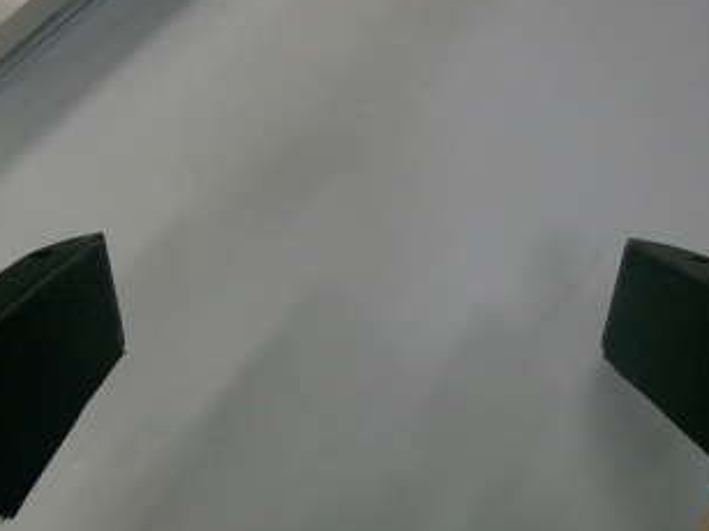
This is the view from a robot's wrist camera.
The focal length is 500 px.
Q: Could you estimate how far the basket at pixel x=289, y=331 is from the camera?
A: I don't see the basket anywhere in the frame.
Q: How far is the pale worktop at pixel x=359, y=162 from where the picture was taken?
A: 14.4 cm
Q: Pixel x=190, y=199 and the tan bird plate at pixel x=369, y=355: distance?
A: I can't answer that: there isn't a tan bird plate in the photo.
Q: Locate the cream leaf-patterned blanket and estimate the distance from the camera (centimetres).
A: I can't answer that: there isn't a cream leaf-patterned blanket in the photo.
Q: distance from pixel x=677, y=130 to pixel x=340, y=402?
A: 11.2 cm
